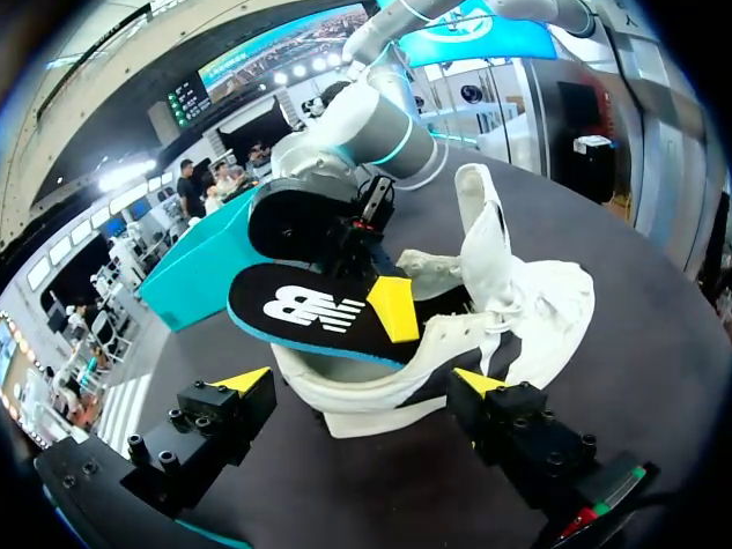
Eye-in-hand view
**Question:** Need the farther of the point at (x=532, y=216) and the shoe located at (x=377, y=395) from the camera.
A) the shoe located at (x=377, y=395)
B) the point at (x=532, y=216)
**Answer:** B

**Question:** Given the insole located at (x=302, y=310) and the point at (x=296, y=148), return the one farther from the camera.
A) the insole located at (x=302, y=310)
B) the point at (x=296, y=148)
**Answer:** B

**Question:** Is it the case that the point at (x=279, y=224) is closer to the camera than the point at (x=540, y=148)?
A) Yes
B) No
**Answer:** A

